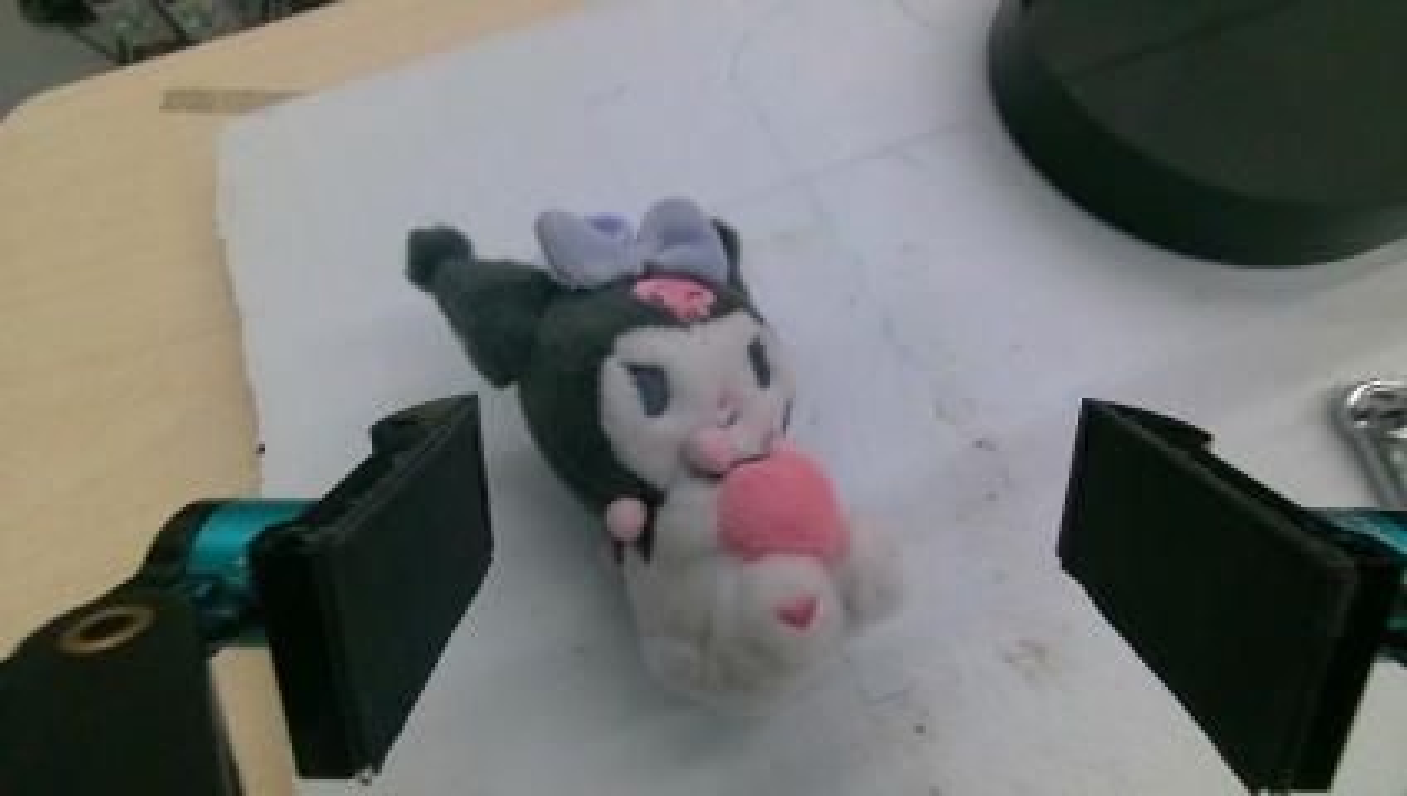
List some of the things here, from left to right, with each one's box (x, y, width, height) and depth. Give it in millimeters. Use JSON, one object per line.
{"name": "white board", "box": [219, 0, 1188, 796], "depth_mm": 210}
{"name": "plush toy", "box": [408, 199, 491, 514], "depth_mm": 148}
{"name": "black round base", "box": [989, 0, 418, 265], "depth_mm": 206}
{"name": "silver metal tool", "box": [1334, 378, 73, 133], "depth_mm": 189}

